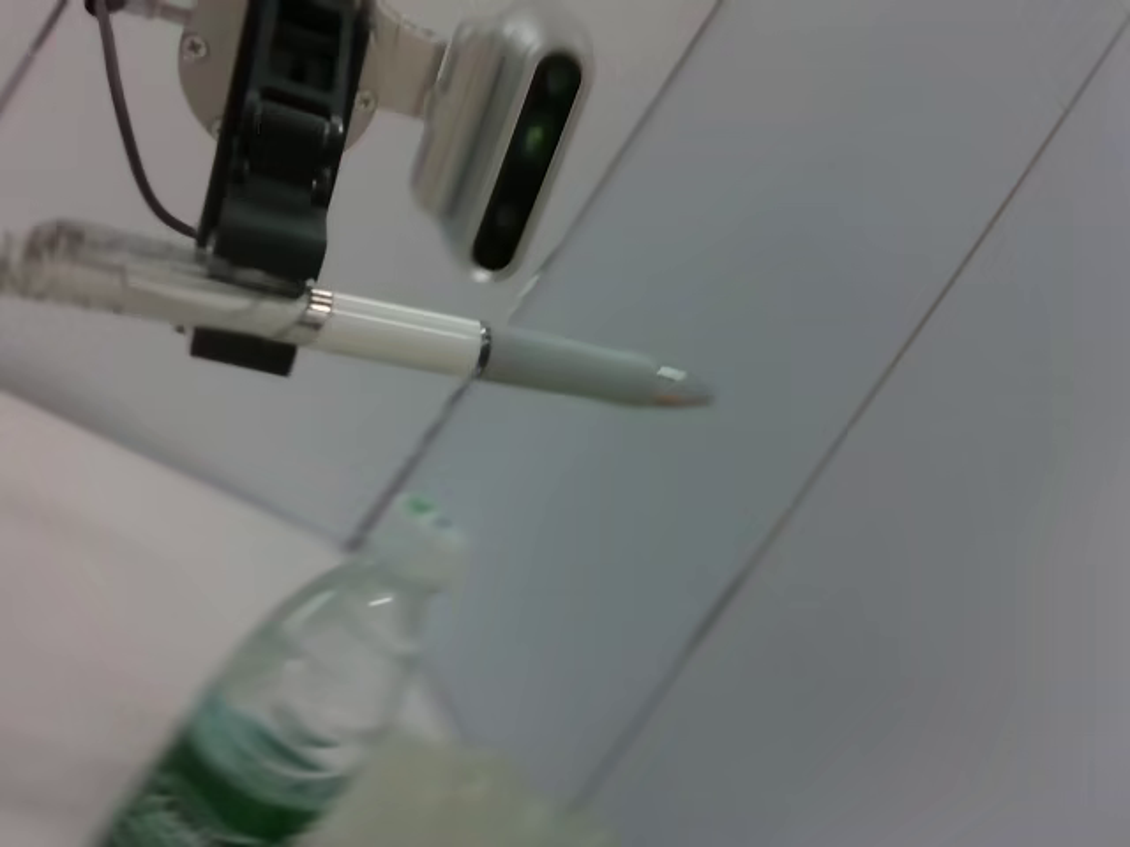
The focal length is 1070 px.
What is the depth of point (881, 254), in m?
0.660
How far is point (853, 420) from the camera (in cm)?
61.2
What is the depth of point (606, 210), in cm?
91.5
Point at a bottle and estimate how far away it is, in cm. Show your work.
Location: (304, 701)
Endpoints: (237, 652), (370, 752)
Size in the image = sqrt((370 - 237)^2 + (752 - 652)^2) = 166 px
Real size: about 5.7 cm
Depth = focal length * real size / size in the image = 1070 * 5.7 / 166 = 36.7 cm
